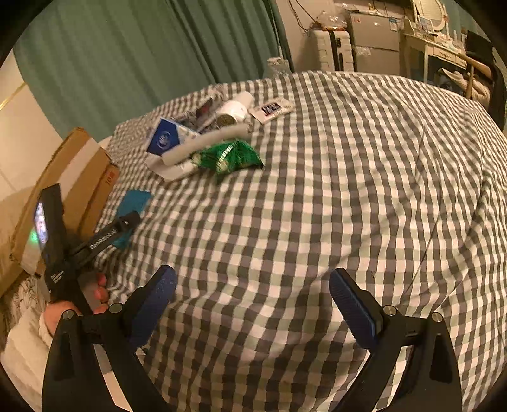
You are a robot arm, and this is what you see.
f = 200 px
Prompt: So how far away from us is the pack near (135, 202) in this picture in meters?
Response: I'd estimate 0.263 metres.

Prompt: Give a pixel on a green packet, and its distance along the optical axis in meters.
Response: (229, 156), 0.205 metres

Prompt: Locate a small sachet with one point.
Response: (271, 109)

